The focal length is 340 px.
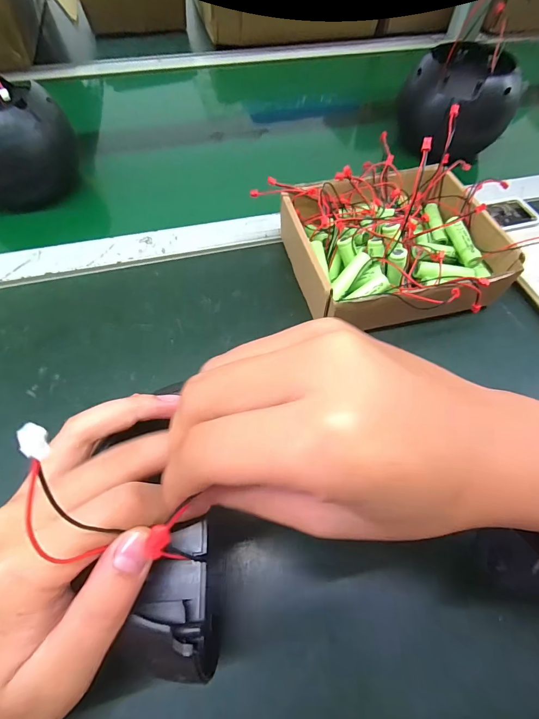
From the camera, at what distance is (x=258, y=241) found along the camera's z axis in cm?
35.7

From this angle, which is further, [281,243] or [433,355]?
[281,243]

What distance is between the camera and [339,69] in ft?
2.242

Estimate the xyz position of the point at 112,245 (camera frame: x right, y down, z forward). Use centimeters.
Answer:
(-16.0, -11.6, 35.0)

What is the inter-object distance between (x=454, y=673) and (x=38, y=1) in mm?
1104

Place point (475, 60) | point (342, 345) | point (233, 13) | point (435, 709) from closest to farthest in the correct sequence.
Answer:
point (342, 345) → point (435, 709) → point (475, 60) → point (233, 13)

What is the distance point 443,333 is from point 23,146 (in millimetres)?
433

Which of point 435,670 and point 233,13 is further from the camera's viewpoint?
point 233,13

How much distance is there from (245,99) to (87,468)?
0.801 meters

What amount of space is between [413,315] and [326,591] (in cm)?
21.7

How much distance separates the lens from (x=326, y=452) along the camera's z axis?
78 millimetres

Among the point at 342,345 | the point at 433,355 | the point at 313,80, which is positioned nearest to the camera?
the point at 342,345

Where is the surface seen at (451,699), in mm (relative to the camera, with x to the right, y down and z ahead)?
(96, 179, 181)

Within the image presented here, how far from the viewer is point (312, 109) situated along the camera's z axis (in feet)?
2.358

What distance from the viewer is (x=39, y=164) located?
357mm

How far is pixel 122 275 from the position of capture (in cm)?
33.4

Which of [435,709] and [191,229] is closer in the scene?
[435,709]

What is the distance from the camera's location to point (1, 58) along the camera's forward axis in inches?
21.48

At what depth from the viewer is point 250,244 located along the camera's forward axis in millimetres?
356

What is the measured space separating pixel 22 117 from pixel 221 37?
44.0 centimetres

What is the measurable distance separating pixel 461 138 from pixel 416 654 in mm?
487

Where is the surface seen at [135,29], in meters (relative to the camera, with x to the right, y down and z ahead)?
(-0.257, -0.632, 0.660)

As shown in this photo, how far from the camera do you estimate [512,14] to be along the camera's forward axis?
636 millimetres
